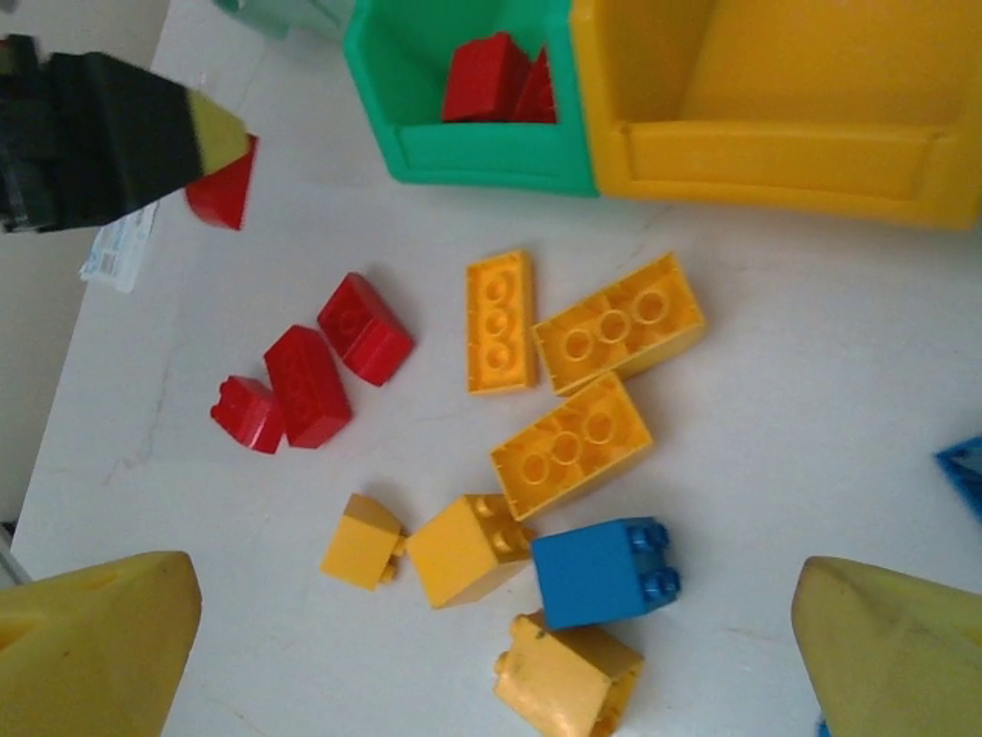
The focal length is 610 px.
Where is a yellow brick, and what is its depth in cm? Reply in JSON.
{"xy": [471, 545], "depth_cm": 23.8}
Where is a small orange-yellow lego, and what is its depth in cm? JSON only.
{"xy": [568, 682], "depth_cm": 20.6}
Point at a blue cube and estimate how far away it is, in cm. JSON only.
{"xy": [605, 571], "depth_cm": 20.5}
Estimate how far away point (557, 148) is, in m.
0.23
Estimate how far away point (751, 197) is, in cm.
19.9
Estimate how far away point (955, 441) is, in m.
0.18
